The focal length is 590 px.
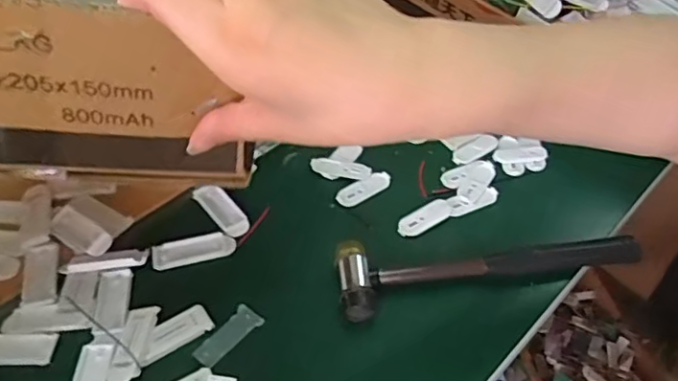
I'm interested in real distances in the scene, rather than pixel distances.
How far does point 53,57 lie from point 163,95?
0.138 feet

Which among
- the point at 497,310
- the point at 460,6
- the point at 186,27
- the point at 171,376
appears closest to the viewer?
the point at 186,27

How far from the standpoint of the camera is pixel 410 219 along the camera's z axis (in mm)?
474

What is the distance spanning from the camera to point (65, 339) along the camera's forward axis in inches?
16.50

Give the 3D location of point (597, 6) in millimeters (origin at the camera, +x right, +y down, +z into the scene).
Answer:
(234, -167, 514)

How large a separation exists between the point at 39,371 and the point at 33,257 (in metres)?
0.09

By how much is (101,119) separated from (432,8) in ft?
1.31

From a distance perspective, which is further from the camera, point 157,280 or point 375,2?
point 157,280

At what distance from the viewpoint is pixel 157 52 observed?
25.9 centimetres

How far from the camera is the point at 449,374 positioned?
45.2cm

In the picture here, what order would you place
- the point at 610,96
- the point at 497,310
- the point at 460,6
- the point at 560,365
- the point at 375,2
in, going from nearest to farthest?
the point at 375,2
the point at 610,96
the point at 497,310
the point at 460,6
the point at 560,365

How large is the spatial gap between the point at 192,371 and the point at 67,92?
0.21 meters

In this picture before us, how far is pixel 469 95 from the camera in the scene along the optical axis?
0.24 m

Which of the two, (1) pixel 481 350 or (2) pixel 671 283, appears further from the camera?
(2) pixel 671 283

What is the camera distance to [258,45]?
224mm

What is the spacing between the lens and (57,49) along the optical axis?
25.5 centimetres

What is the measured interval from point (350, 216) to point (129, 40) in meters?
0.26

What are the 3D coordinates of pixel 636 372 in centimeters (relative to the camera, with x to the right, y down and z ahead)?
(59.4, 36.6, 109.3)

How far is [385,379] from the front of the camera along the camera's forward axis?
451 millimetres

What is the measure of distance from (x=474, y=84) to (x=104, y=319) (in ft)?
1.03

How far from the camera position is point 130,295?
0.44 m

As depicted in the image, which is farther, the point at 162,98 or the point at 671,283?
the point at 671,283

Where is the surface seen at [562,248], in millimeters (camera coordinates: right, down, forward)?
(174, 45, 437)
